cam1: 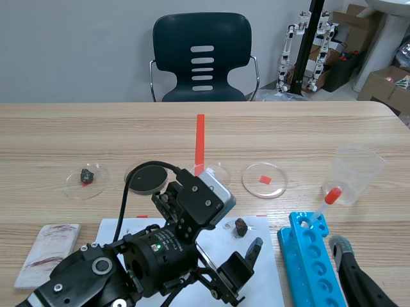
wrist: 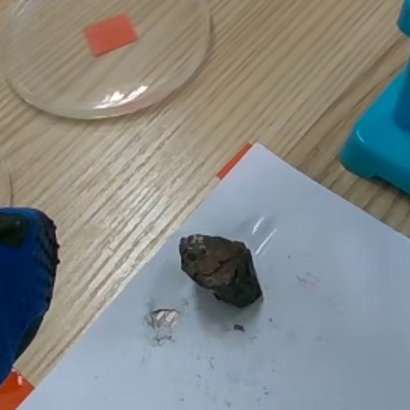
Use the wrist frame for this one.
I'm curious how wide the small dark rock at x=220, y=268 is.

Approximately 2.5 centimeters.

